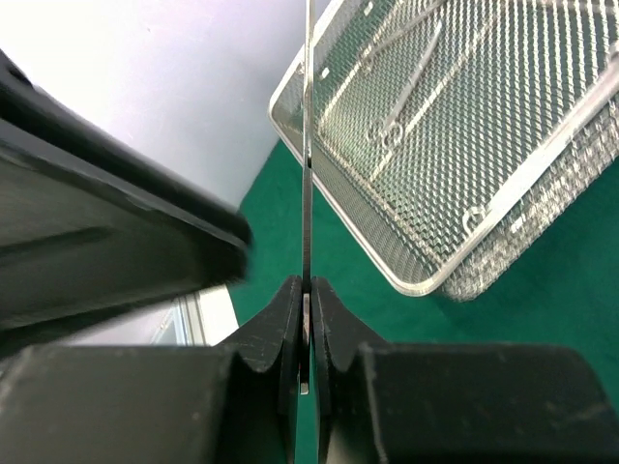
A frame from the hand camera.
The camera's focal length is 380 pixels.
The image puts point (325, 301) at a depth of 11.1 cm.
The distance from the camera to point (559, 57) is 27.9 cm.
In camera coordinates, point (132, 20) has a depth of 45.8 cm.
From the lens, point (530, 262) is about 25.4 cm away.
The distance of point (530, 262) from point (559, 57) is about 15.6 cm.
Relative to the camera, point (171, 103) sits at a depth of 52.9 cm.
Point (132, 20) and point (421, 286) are 46.3 cm apart.
